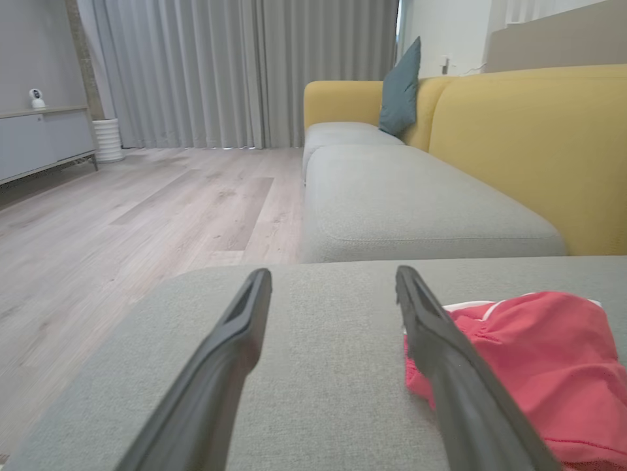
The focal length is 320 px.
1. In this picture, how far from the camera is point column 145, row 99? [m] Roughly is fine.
about 3.51 meters
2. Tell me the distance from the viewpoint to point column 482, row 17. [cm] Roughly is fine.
about 162 centimeters
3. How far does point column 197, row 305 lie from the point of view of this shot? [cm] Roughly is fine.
about 39 centimeters
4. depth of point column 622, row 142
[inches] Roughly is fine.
about 22 inches
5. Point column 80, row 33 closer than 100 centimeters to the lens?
nope
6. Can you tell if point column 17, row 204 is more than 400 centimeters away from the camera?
nope
